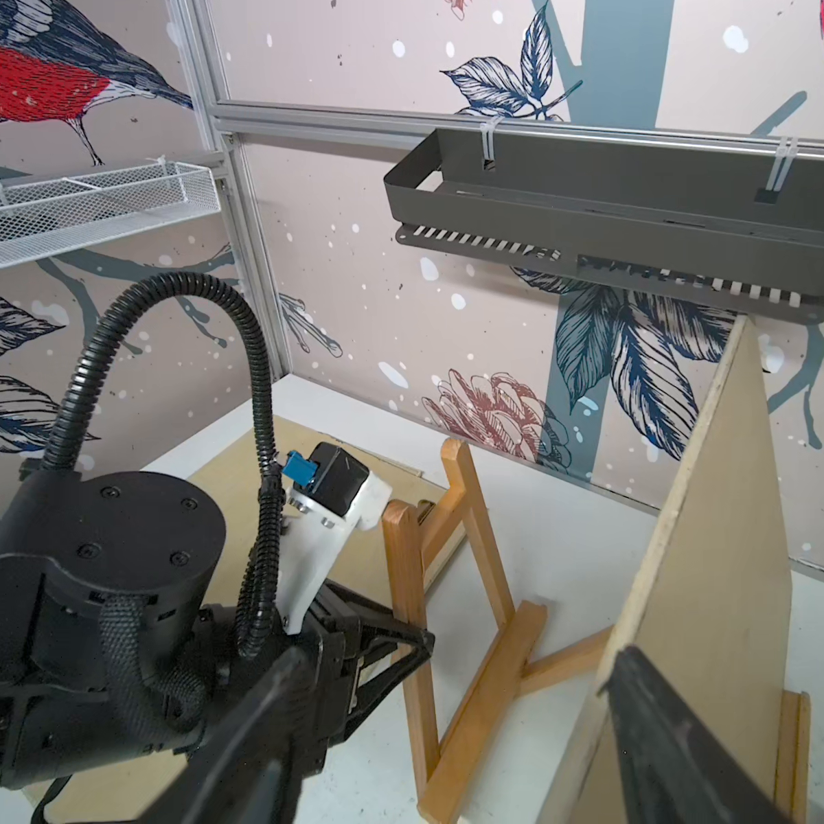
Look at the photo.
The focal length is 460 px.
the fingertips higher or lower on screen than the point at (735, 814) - higher
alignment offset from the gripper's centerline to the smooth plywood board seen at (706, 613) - right: 12.3cm; down: 10.5cm
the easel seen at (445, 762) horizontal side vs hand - left
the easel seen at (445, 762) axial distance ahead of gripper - 15.2cm
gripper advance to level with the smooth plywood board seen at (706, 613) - 10.5cm
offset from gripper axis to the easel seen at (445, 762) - left: 1.5cm; down: 31.9cm
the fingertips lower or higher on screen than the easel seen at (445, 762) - higher
